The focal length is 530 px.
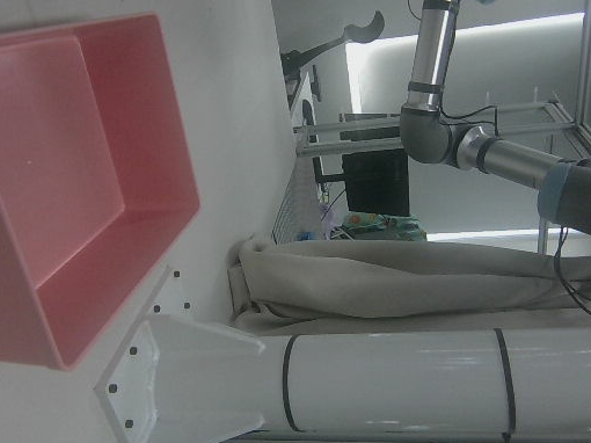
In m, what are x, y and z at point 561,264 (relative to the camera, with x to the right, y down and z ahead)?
(0.527, 0.086, 1.064)

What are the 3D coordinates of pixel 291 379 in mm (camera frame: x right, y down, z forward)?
(-5, 195, 663)

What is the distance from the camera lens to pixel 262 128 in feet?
4.668

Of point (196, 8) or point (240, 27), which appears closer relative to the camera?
point (196, 8)

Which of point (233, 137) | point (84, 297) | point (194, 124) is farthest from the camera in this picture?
point (233, 137)

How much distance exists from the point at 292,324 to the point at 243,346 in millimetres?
394

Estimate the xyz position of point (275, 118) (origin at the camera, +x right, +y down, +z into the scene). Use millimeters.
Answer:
(-60, -306, 1585)

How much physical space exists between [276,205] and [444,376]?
3.124ft

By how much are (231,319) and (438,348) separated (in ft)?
1.700

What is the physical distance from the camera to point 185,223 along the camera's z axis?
0.628 metres

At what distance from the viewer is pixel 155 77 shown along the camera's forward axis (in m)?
0.611

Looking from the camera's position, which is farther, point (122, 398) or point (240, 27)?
point (240, 27)

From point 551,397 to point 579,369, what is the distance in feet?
0.149

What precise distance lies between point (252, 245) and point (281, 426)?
51.0 centimetres

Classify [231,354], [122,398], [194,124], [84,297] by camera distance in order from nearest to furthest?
[84,297] → [122,398] → [231,354] → [194,124]

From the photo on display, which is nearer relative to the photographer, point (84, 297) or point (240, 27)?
point (84, 297)

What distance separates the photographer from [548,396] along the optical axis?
0.604 m

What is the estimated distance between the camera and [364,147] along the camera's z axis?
71.56 inches

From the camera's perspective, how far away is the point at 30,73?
52.6 cm

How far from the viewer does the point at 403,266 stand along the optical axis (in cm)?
109.8

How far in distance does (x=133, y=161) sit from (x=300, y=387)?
346 mm

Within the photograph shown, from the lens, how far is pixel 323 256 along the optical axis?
1105 millimetres

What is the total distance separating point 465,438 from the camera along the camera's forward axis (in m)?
0.747
